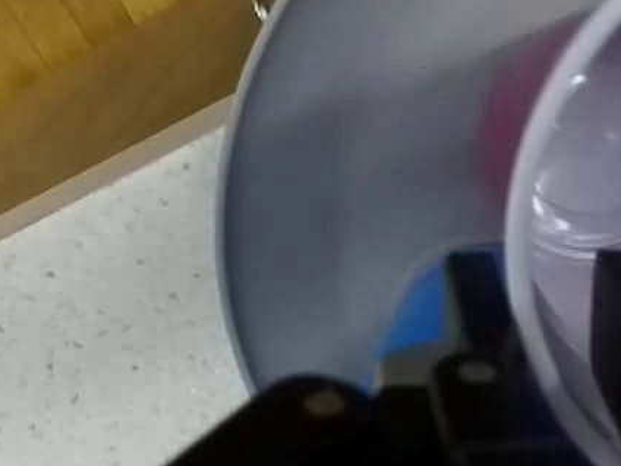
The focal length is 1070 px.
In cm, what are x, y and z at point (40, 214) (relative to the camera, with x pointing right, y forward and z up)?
(-7.7, 31.1, 0.5)

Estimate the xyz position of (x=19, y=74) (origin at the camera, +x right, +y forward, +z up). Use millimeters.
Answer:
(-329, 1224, 181)

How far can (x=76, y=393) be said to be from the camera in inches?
12.98

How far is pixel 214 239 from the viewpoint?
0.917ft

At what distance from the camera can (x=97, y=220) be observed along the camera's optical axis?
303 mm

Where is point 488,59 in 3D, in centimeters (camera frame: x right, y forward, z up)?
(4.4, 26.4, 4.3)

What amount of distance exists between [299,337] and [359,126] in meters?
0.064

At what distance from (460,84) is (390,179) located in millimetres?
32

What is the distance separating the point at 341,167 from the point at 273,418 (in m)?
0.167

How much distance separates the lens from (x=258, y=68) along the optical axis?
10.16 inches

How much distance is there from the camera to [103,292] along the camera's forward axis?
0.313 meters

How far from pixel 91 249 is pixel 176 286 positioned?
0.026 m

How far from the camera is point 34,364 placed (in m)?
0.327

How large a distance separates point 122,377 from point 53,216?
0.179 feet

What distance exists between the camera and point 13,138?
1.044 meters

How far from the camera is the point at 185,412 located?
32.7 centimetres

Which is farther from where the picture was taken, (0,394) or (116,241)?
(0,394)

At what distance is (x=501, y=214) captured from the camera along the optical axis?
0.921 feet
